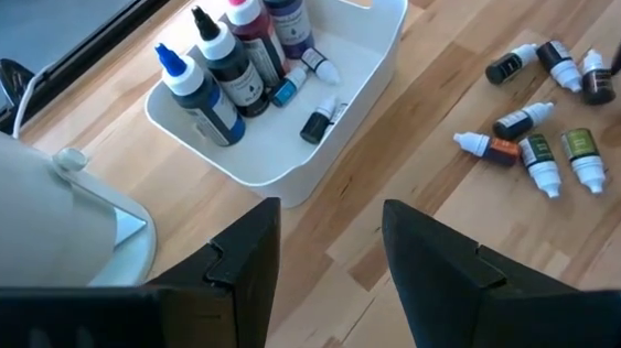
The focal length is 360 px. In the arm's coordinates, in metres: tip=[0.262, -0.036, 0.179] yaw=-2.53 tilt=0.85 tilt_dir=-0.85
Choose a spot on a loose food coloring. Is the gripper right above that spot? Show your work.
Loose food coloring: at (541, 152)
Where the gripper would land: (350, 294)
Offset right in the picture ~ 0.152 m
Offset up in the picture ~ 0.096 m
Picture right, in the arm's axes = (cos(yaw), sin(yaw)) = (cos(-2.53), sin(-2.53)) = (-0.819, -0.574)
Picture up, in the arm's axes = (-sin(yaw), cos(yaw)) = (0.574, -0.819)
Move = offset right * picture right + offset up * picture up = 0.152 * (-0.819, -0.574) + 0.096 * (0.574, -0.819) = (-0.069, -0.166) m
Target = tip + move = (0.262, -0.036) + (-0.069, -0.166) = (0.193, -0.202) m
Length of the move = sqrt((-0.069)**2 + (-0.166)**2) = 0.180 m
Lined up (within 0.02 m)? 0.180 >= 0.02, so no
